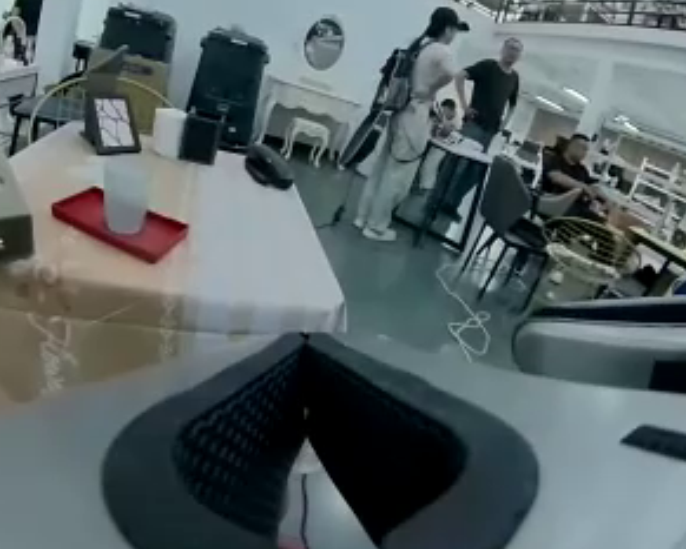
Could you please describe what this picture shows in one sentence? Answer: A dark gripper reaches into view beside a white-covered table with a few items on it, while several people stand and sit in a large bright room behind.
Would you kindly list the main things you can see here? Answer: There are tables, chairs, a translucent cup, a red tray, a computer mouse, a small framed display, large black cases, an oval mirror, a white stool, a white cable, several people and a gripper.
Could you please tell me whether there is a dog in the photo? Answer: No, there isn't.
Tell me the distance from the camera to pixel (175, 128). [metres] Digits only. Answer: 0.66
